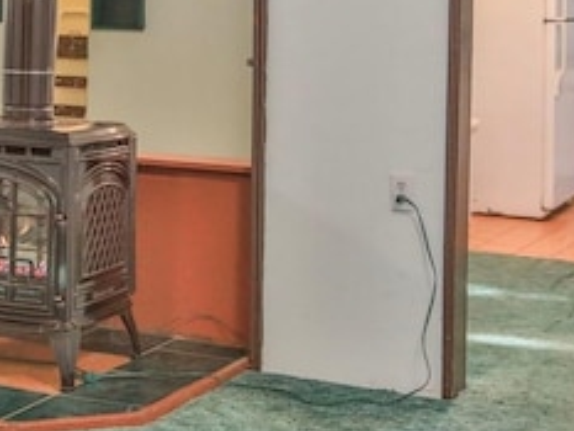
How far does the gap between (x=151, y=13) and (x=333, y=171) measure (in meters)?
5.32

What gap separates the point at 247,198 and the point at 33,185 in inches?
34.5

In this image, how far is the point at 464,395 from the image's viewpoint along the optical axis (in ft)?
12.8

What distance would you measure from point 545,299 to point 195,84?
4.22m

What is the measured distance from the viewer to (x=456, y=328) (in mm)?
3896

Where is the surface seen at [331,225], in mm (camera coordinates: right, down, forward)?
(130, 28, 3960)

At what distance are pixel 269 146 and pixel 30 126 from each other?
28.8 inches

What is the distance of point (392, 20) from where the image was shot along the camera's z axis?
3829mm

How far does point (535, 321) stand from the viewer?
4.90 m

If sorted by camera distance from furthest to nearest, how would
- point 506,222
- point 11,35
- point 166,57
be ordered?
point 166,57 → point 506,222 → point 11,35

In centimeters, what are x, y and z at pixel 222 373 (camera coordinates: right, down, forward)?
(-19, 47, 398)

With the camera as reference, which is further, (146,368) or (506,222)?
(506,222)

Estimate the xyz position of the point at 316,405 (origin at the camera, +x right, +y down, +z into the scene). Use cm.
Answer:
(8, 53, 377)

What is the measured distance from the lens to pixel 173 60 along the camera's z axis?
901 cm

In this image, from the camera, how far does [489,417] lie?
370cm

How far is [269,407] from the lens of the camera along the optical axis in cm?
373

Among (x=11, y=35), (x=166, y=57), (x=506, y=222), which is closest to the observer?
(x=11, y=35)

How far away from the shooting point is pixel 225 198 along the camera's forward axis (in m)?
4.36

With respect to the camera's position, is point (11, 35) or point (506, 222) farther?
point (506, 222)

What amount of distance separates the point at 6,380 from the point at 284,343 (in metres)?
0.84

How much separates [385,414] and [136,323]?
1106 millimetres

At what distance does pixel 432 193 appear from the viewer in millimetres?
3826

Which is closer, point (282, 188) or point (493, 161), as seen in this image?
point (282, 188)
